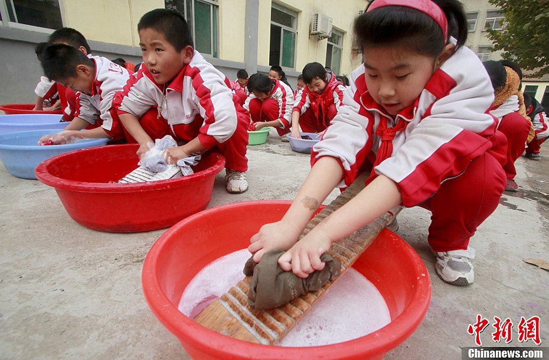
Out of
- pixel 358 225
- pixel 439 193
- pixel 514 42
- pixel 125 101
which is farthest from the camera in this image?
pixel 514 42

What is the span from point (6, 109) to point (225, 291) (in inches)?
126

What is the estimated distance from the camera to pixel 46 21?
3607mm

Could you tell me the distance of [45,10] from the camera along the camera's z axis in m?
3.57

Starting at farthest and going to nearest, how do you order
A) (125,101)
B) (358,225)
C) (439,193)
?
(125,101), (439,193), (358,225)

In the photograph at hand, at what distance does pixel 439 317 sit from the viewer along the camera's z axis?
0.79m

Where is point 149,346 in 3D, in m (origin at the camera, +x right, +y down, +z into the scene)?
(-0.29, 0.38, 0.66)

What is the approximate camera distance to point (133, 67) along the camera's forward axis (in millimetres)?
3398

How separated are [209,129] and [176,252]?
26.4 inches

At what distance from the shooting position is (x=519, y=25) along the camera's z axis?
4871 mm

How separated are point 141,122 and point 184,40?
21.8 inches

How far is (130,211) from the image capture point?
1.08 m

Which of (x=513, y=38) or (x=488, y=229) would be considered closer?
(x=488, y=229)

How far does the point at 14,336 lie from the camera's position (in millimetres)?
680

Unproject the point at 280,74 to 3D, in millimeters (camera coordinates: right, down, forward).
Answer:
(103, -1753, 4781)

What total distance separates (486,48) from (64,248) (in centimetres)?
1765

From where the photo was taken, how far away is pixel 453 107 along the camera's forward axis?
27.4 inches

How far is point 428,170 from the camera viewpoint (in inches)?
26.5

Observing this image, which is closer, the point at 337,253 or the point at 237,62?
the point at 337,253

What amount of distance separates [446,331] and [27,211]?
169 cm

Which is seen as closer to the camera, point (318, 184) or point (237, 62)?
point (318, 184)

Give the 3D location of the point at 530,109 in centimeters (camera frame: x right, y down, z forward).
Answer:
(249, -69, 279)

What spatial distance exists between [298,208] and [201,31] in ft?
18.4
